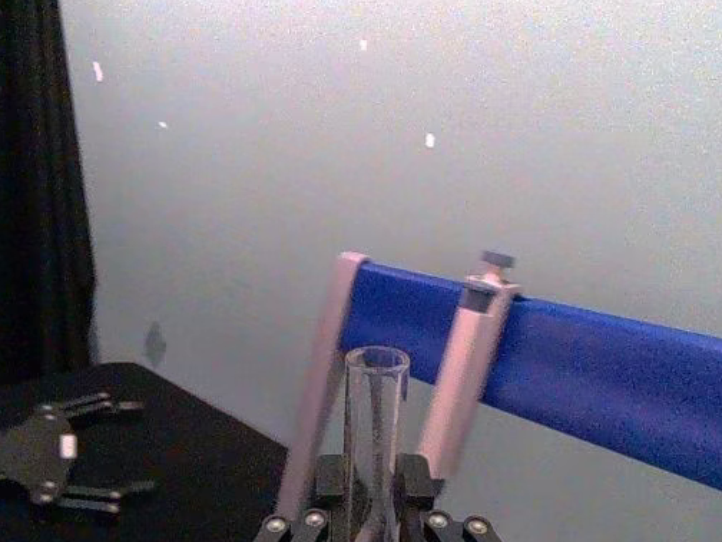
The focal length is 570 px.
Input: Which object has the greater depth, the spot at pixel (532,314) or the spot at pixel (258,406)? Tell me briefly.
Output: The spot at pixel (258,406).
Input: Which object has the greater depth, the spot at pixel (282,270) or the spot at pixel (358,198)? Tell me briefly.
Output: The spot at pixel (282,270).
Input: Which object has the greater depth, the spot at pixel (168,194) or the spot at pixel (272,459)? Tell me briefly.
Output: The spot at pixel (168,194).
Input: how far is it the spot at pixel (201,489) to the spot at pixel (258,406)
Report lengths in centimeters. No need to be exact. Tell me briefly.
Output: 15 centimeters
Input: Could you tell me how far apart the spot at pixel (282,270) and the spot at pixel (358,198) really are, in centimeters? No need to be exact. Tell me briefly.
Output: Around 14 centimeters.
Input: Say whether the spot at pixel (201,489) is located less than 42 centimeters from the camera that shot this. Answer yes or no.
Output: No
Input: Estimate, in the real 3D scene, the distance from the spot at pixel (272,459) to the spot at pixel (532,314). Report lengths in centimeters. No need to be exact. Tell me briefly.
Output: Close to 42 centimeters.
